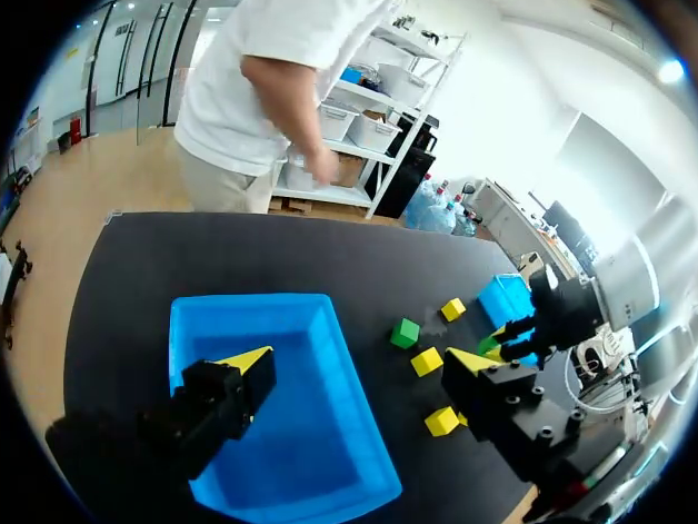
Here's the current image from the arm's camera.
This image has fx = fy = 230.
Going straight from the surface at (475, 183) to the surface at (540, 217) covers 98 centimetres.
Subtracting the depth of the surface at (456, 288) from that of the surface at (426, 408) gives -22 centimetres.
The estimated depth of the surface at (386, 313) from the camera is 36 centimetres.
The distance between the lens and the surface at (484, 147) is 223 centimetres.
